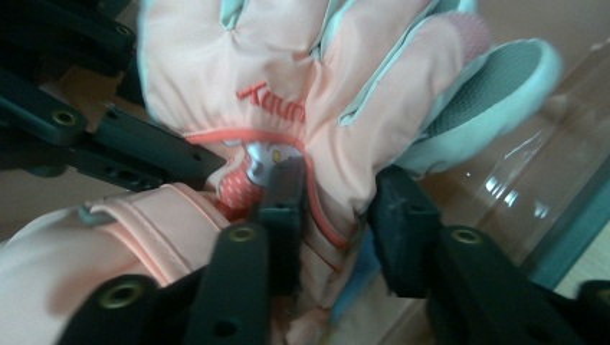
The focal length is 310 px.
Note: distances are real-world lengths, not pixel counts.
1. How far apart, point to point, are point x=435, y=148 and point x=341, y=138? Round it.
1 inch
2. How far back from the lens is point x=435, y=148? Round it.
4 inches
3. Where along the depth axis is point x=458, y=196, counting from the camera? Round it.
6 inches
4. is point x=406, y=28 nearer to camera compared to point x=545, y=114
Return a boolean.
true
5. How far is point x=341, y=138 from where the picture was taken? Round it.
3 inches
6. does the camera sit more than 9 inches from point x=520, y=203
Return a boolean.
false
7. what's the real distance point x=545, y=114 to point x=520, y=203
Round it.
2 inches
